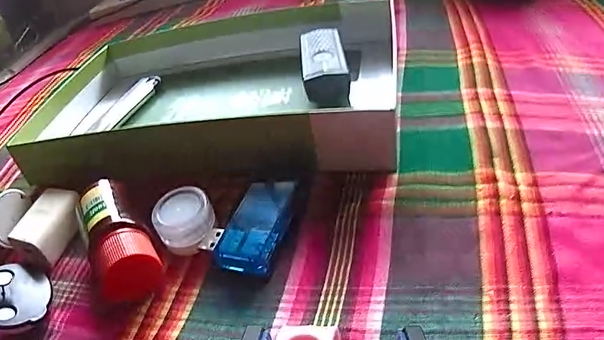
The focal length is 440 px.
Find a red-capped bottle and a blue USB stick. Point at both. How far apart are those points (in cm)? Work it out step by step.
Red-capped bottle: at (119, 242), depth ≈ 16.5 cm
Blue USB stick: at (255, 227), depth ≈ 17.8 cm
Offset across the image ≈ 5.5 cm
Depth offset = 17.8 - 16.5 = 1.3 cm
Distance = √(offset across the image² + depth offset²) = √(5.5² + 1.3²) = 5.7 cm
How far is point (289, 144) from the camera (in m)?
0.204
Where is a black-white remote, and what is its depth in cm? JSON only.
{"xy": [8, 297], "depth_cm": 16.7}
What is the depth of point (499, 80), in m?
0.256
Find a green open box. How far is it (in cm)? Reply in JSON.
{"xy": [217, 148], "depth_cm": 21.1}
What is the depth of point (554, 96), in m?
0.237
